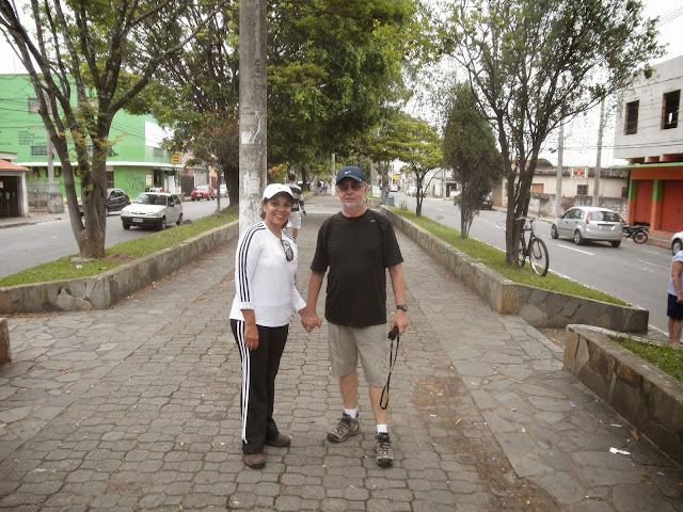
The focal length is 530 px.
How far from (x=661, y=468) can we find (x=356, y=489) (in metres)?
2.01

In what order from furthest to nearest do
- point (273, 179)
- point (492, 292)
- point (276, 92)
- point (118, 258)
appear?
point (273, 179)
point (276, 92)
point (118, 258)
point (492, 292)

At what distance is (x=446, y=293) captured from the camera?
349 inches

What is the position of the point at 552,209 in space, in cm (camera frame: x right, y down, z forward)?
(1581, -348, 3953)

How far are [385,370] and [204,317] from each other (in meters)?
4.03

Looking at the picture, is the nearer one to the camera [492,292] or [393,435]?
[393,435]

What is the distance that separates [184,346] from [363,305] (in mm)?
3034

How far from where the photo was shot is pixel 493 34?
9234mm

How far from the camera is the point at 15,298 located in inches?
271

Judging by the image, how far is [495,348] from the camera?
5992mm

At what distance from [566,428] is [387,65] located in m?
18.0

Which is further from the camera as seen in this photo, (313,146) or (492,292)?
(313,146)

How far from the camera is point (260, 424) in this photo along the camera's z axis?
346cm

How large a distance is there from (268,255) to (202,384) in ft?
6.43

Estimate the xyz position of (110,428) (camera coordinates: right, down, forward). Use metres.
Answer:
(-1.70, 1.27, 3.88)

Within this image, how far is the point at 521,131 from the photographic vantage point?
9.42 m

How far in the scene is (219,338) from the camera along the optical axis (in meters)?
6.13

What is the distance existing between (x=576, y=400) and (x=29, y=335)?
5.79 m

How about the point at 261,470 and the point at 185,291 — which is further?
the point at 185,291

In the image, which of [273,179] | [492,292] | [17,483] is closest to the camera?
[17,483]

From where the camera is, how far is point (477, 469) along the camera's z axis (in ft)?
11.4

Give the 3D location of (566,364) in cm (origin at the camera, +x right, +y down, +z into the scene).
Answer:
(227, 109, 532)

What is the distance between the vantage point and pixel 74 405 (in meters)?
4.26
